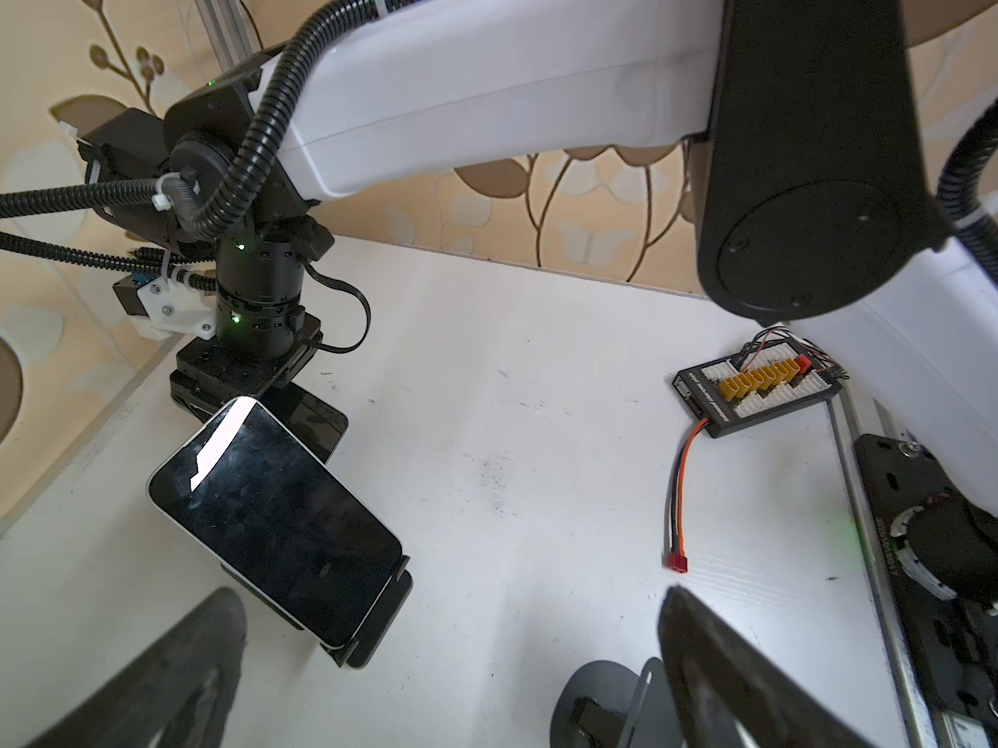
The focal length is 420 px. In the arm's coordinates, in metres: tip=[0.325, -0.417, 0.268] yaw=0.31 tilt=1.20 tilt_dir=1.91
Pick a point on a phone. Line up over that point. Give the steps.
Phone: at (244, 487)
Spot straight below the gripper: (474, 715)
Offset right in the picture ≈ -0.125 m
Offset up in the picture ≈ 0.086 m
Picture right, in the arm's axes = (cos(yaw), sin(yaw)) = (cos(0.31), sin(0.31)) = (0.952, 0.305)
Picture up, in the arm's axes = (-sin(yaw), cos(yaw)) = (-0.305, 0.952)
Move = offset right * picture right + offset up * picture up = -0.125 * (0.952, 0.305) + 0.086 * (-0.305, 0.952) = (-0.145, 0.044) m
Target = tip + move = (0.325, -0.417) + (-0.145, 0.044) = (0.180, -0.373) m
Distance to move = sqrt((-0.145)^2 + 0.044^2) = 0.152 m
Already lined up (within 0.02 m)? 0.152 >= 0.02, so no
